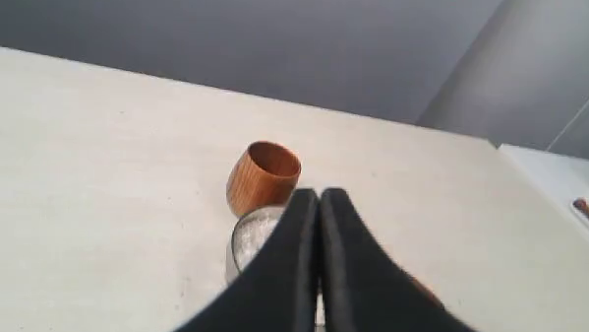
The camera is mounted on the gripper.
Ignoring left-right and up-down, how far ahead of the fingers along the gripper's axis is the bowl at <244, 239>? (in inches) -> Still 11.1 inches.
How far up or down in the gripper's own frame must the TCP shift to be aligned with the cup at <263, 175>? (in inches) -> It's 7.6 inches down.
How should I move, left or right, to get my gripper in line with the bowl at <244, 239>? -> Easy: left.
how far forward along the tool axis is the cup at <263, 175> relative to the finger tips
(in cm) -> I'd say 36.0 centimeters.
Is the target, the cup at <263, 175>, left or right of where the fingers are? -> left
